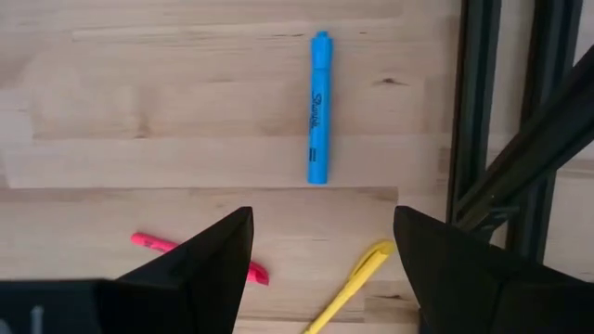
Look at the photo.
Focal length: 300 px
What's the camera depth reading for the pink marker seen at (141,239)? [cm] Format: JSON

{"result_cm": 29.4}

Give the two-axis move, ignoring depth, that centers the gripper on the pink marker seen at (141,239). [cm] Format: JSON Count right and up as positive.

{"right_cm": -16.6, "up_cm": -11.0}

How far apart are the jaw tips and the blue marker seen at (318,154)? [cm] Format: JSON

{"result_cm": 14.5}

